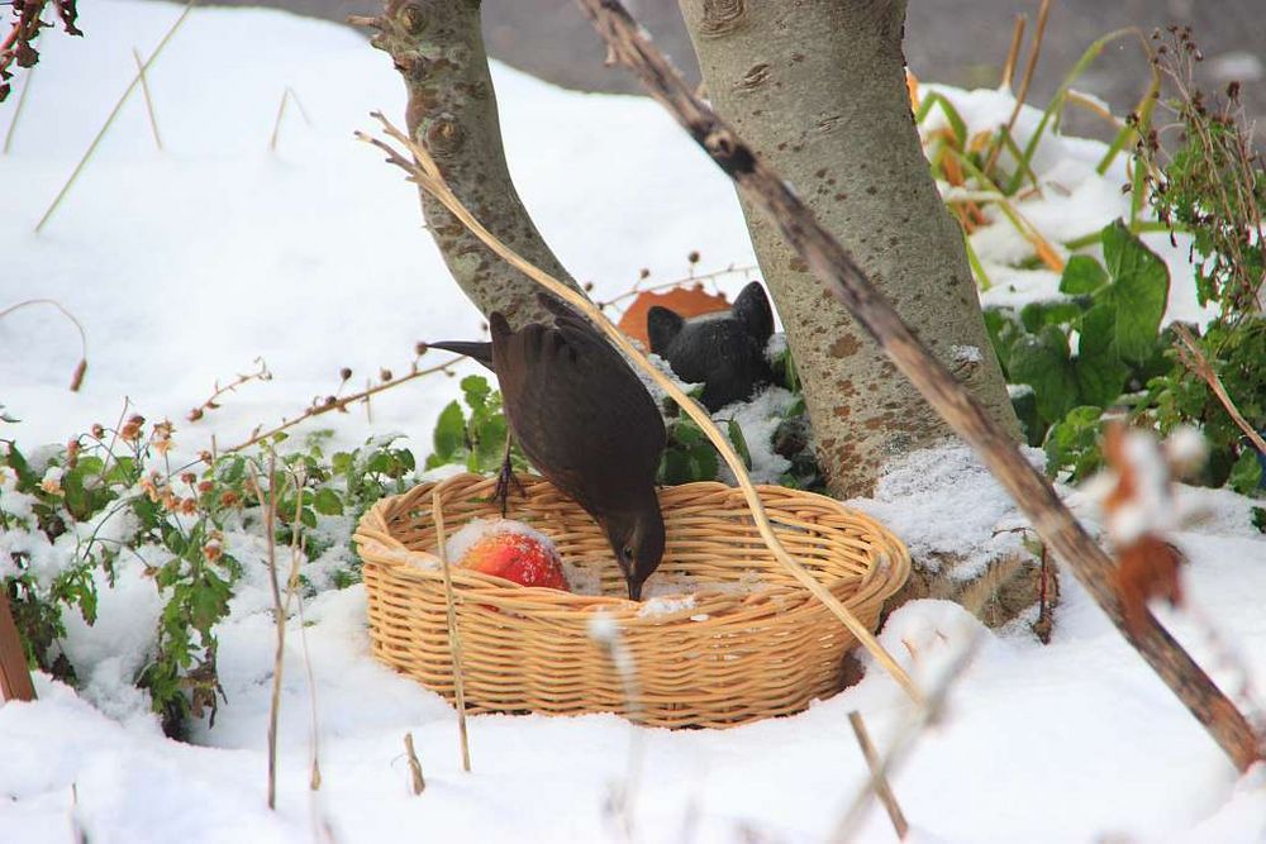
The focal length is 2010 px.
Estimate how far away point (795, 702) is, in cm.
123.8
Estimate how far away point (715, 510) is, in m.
1.408
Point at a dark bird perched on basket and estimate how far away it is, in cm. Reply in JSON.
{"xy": [581, 427], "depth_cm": 131.4}
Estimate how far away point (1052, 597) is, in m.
1.309
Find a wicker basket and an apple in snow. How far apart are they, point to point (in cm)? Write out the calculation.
Wicker basket: pixel (664, 642), depth ≈ 119.3 cm
Apple in snow: pixel (508, 553), depth ≈ 130.3 cm
Gap across the image ≈ 10.9 cm
Depth gap = 130.3 - 119.3 = 11.0 cm
Distance = √(gap across the image² + depth gap²) = √(10.9² + 11.0²) = 15.5 cm
